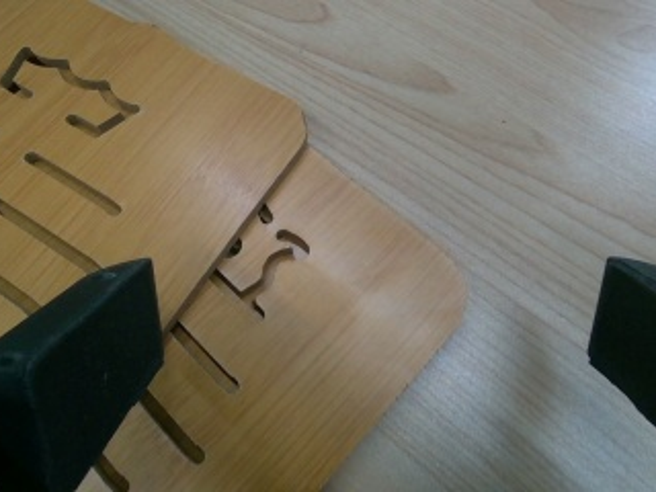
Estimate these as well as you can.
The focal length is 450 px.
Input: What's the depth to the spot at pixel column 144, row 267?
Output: 0.078 meters
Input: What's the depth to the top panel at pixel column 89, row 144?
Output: 0.127 meters
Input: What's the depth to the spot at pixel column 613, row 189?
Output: 0.125 meters
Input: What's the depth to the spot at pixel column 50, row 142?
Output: 0.127 meters
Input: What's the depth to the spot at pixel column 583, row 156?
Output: 0.129 meters
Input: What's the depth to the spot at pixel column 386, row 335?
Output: 0.103 meters
